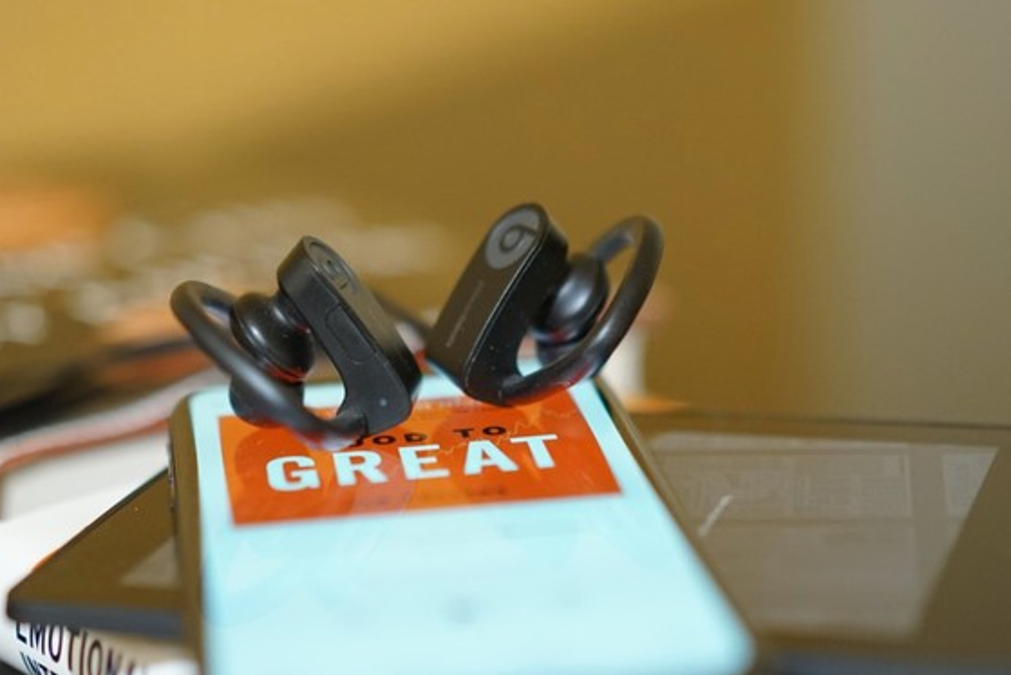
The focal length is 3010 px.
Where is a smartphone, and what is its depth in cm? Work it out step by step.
Location: (449, 583)
Edge pixels: (178, 540), (747, 632)
Apparent size = √((747 − 178)² + (632 − 540)²) = 576 px
Physical size ≈ 8.0 cm
Depth = focal length × physical size / apparent size = 3010 × 8.0 / 576 = 41.8 cm
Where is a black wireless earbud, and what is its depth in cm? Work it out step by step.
Location: (295, 341)
Edge pixels: (174, 290), (413, 397)
Apparent size = √((413 − 174)² + (397 − 290)²) = 262 px
Physical size ≈ 4.2 cm
Depth = focal length × physical size / apparent size = 3010 × 4.2 / 262 = 48.3 cm
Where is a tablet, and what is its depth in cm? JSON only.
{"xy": [903, 541], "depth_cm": 43.7}
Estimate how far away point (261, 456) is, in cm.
47.6
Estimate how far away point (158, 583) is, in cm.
44.6
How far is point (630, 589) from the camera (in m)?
0.41
